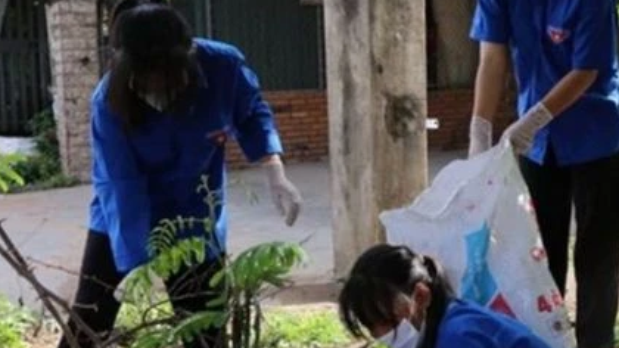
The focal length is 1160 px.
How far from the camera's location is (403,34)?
530 centimetres

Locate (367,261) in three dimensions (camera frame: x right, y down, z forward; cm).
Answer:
(13, 19, 255)

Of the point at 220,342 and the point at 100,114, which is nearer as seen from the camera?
the point at 220,342

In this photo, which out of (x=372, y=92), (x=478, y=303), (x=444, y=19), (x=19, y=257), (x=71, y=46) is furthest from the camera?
(x=444, y=19)

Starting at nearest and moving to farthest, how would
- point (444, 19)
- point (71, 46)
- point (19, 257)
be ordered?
point (19, 257)
point (71, 46)
point (444, 19)

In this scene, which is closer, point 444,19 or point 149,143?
point 149,143

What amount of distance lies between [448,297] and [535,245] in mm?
396

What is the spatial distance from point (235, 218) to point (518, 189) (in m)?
5.85

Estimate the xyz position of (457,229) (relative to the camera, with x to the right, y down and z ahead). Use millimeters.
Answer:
(376, 140, 2918)

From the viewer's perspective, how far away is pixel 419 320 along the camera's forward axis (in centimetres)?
259

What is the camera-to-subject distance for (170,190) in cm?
333

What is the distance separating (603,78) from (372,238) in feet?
7.49

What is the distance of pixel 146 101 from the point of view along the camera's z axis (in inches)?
124

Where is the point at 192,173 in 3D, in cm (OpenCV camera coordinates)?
(-33, 0, 332)

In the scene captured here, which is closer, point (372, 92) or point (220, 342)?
point (220, 342)

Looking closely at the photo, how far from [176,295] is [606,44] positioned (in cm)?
139

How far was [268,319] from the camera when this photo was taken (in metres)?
4.59

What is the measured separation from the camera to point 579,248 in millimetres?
3364

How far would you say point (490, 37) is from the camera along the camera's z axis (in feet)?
11.5

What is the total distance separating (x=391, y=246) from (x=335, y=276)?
322 cm

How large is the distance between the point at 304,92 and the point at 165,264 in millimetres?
9762

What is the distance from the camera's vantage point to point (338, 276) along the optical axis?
5.72 metres

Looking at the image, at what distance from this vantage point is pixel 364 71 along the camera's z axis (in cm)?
527
